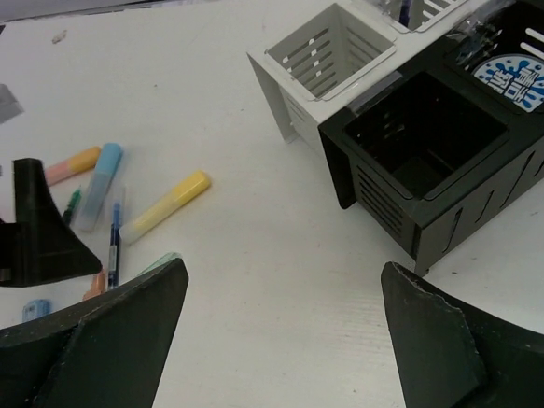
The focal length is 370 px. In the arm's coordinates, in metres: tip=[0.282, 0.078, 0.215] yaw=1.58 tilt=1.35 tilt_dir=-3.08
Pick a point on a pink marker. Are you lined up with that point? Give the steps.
Pink marker: pixel (81, 162)
Where the gripper would land if lowered vertically: (345, 344)
Error right in the image ≈ -0.323 m
Error up in the image ≈ 0.231 m
Image right, in the arm's axes = (cos(yaw), sin(yaw)) = (cos(1.58), sin(1.58)) = (-0.009, 1.000)
Image up, in the arm's axes = (-sin(yaw), cos(yaw)) = (-1.000, -0.009)
Move = error right · image right + error up · image up = -0.323 · (-0.009, 1.000) + 0.231 · (-1.000, -0.009) = (-0.228, -0.325) m
Target = tip + move = (0.282, 0.078) + (-0.228, -0.325) = (0.054, -0.247) m
Length of the move = √((-0.228)² + (-0.325)²) = 0.397 m
Lined up (within 0.02 m)? 0.397 ≥ 0.02, so no
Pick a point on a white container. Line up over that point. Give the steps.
White container: pixel (322, 64)
Where the gripper would land if lowered vertically: (345, 344)
Error right in the image ≈ 0.003 m
Error up in the image ≈ 0.244 m
Image right, in the arm's axes = (cos(yaw), sin(yaw)) = (cos(1.58), sin(1.58)) = (-0.009, 1.000)
Image up, in the arm's axes = (-sin(yaw), cos(yaw)) = (-1.000, -0.009)
Move = error right · image right + error up · image up = 0.003 · (-0.009, 1.000) + 0.244 · (-1.000, -0.009) = (-0.244, 0.001) m
Target = tip + move = (0.282, 0.078) + (-0.244, 0.001) = (0.038, 0.079) m
Length of the move = √((-0.244)² + 0.001²) = 0.244 m
Lined up to begin with (within 0.02 m)? 0.244 ≥ 0.02, so no
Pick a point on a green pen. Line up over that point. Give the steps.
Green pen: pixel (76, 198)
Where the gripper would land if lowered vertically: (345, 344)
Error right in the image ≈ -0.329 m
Error up in the image ≈ 0.187 m
Image right, in the arm's axes = (cos(yaw), sin(yaw)) = (cos(1.58), sin(1.58)) = (-0.009, 1.000)
Image up, in the arm's axes = (-sin(yaw), cos(yaw)) = (-1.000, -0.009)
Move = error right · image right + error up · image up = -0.329 · (-0.009, 1.000) + 0.187 · (-1.000, -0.009) = (-0.184, -0.331) m
Target = tip + move = (0.282, 0.078) + (-0.184, -0.331) = (0.098, -0.253) m
Length of the move = √((-0.184)² + (-0.331)²) = 0.379 m
Lined up to begin with (within 0.02 m)? 0.379 ≥ 0.02, so no
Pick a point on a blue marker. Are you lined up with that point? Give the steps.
Blue marker: pixel (118, 204)
Where the gripper would land if lowered vertically: (345, 344)
Error right in the image ≈ -0.260 m
Error up in the image ≈ 0.168 m
Image right, in the arm's axes = (cos(yaw), sin(yaw)) = (cos(1.58), sin(1.58)) = (-0.009, 1.000)
Image up, in the arm's axes = (-sin(yaw), cos(yaw)) = (-1.000, -0.009)
Move = error right · image right + error up · image up = -0.260 · (-0.009, 1.000) + 0.168 · (-1.000, -0.009) = (-0.166, -0.262) m
Target = tip + move = (0.282, 0.078) + (-0.166, -0.262) = (0.116, -0.184) m
Length of the move = √((-0.166)² + (-0.262)²) = 0.310 m
Lined up (within 0.02 m)? 0.310 ≥ 0.02, so no
